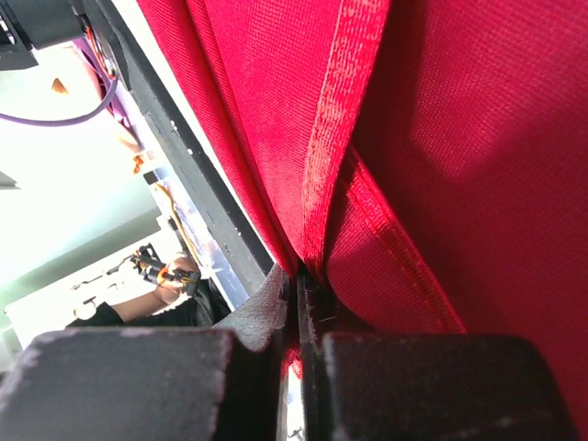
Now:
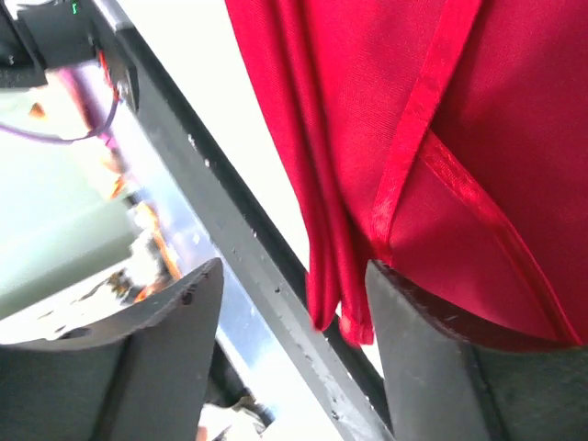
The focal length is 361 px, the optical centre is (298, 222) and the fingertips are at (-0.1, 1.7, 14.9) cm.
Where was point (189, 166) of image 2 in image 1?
[178, 152]
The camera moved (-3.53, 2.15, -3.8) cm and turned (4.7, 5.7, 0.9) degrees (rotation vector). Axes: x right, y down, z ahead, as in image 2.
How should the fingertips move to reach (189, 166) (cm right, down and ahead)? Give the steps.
Match in image 1: (178, 152)
Lens distortion: small
With the camera's turn undone = (178, 152) rotated by (-4.7, -5.7, -0.9) degrees = (138, 182)
Shift in x = 138 − 189 = -51 px
Pixels from centre = 138 − 298 = -160 px
Depth = (focal length × move right − pixels from centre × move ahead) / shift = (361 × (-3.53) − (-160) × (-3.8)) / (-51) = (-1274.33 − 608) / (-51) = -1882.33 / (-51) = 36.9 cm
Right of the camera = (x − centre x) × depth / focal length = (189 − 298) × 36.9 / 361 = -11.1 cm
Down from the camera = (y − centre y) × depth / focal length = (166 − 222) × 36.9 / 361 = -5.7 cm
Offset = (right, down, depth) − fingertips = (-11.1, -5.7, 36.9) − (-0.1, 1.7, 14.9) = (-11.0, -7.4, 22.0) cm
Between the fingers? no
